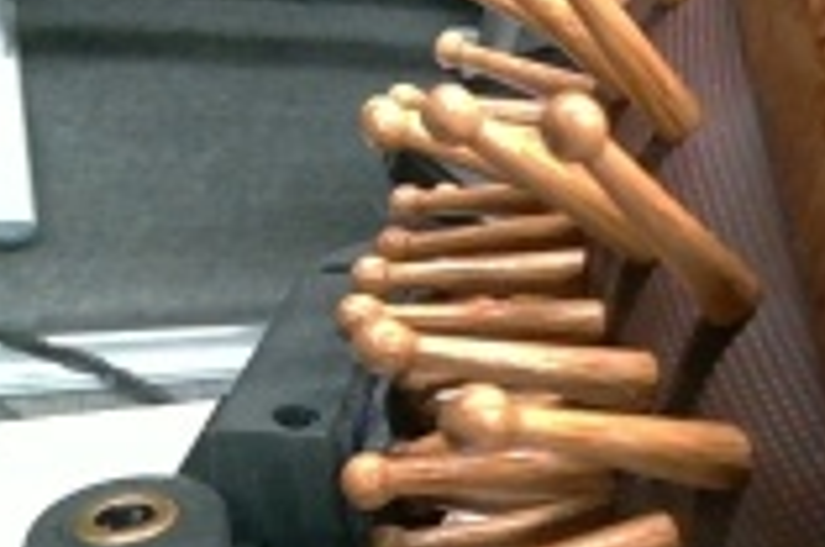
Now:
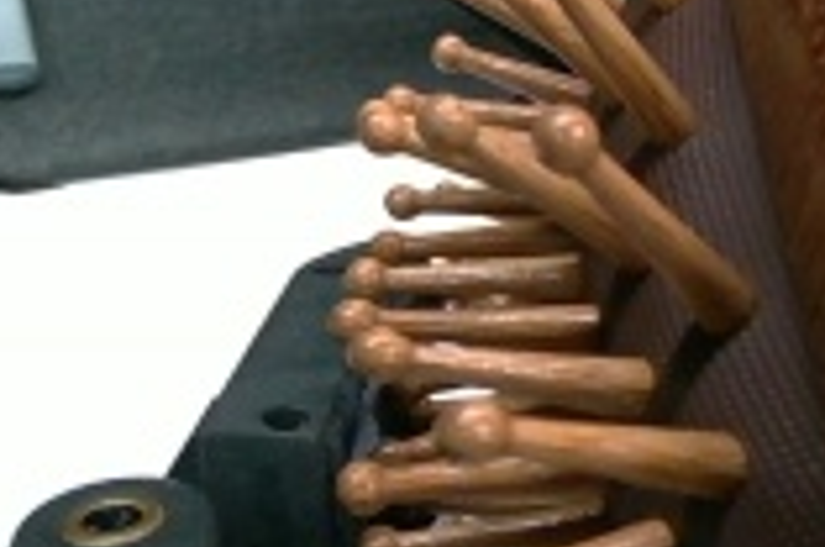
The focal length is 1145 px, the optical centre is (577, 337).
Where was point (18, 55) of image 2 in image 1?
[19, 211]
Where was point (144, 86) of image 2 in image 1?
[133, 249]
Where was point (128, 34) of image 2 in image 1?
[123, 199]
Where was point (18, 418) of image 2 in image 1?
out of view
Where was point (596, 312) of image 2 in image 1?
moved
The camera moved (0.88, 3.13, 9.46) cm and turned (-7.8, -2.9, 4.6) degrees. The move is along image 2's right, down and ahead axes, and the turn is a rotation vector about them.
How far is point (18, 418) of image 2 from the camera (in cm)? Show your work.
Same point in image 1: out of view, so can't triangulate
Estimated depth ≈ 30.0 cm
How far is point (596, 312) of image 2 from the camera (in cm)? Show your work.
Same point in image 1: it moved, so can't triangulate
Estimated depth ≈ 9.5 cm
